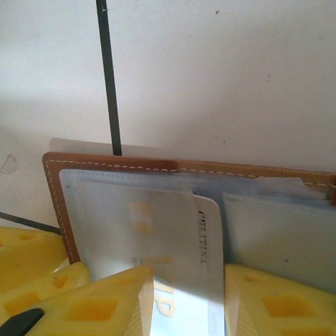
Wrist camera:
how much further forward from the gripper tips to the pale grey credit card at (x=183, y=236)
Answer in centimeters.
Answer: 0.5
